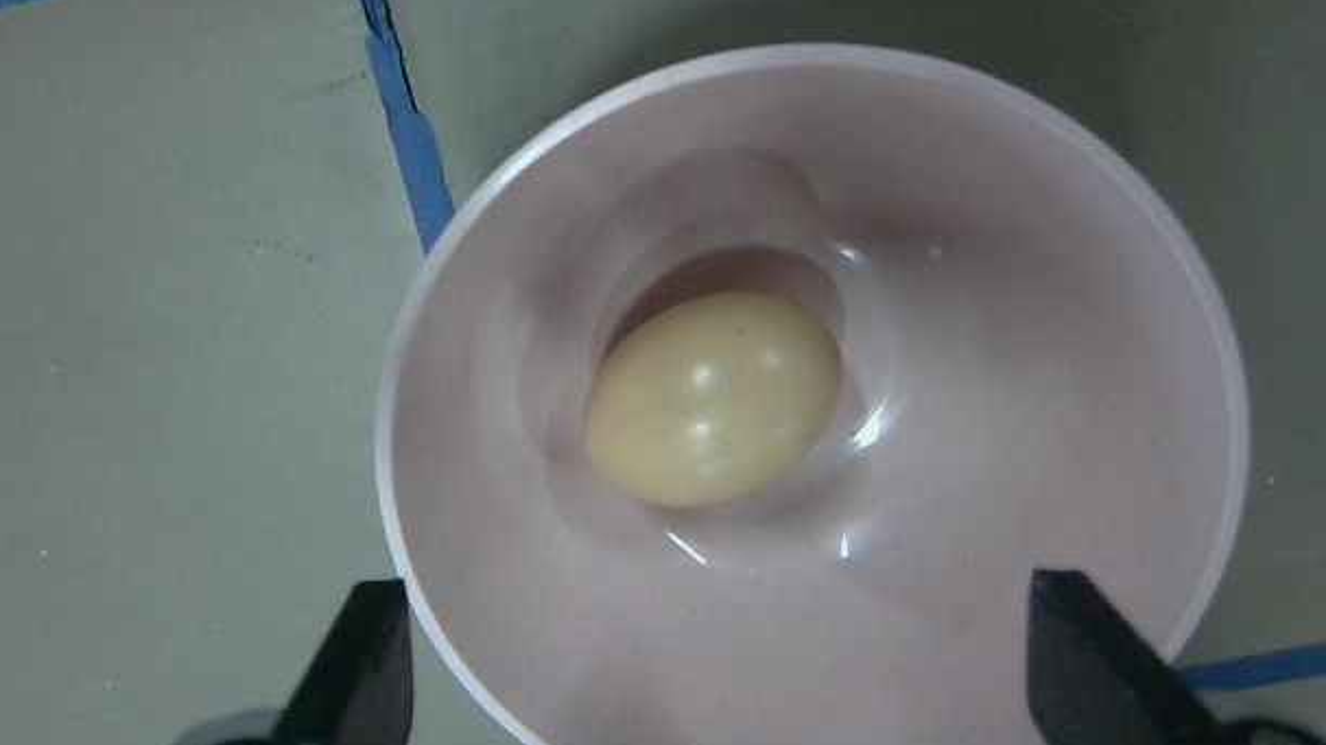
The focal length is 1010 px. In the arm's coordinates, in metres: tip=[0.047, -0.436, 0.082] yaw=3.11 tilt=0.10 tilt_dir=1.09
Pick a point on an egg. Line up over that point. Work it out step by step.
Egg: at (717, 394)
Spot straight below the gripper: (704, 472)
Error right in the image ≈ 0.002 m
Error up in the image ≈ 0.016 m
Image right, in the arm's axes = (cos(yaw), sin(yaw)) = (cos(3.11), sin(3.11)) = (-1.000, 0.032)
Image up, in the arm's axes = (-sin(yaw), cos(yaw)) = (-0.032, -1.000)
Move = error right × image right + error up × image up = 0.002 × (-1.000, 0.032) + 0.016 × (-0.032, -1.000) = (-0.003, -0.016) m
Target = tip + move = (0.047, -0.436) + (-0.003, -0.016) = (0.044, -0.452) m
Distance to move = √((-0.003)² + (-0.016)²) = 0.016 m
Lined up before moving (within 0.02 m)? 0.016 < 0.02, so yes
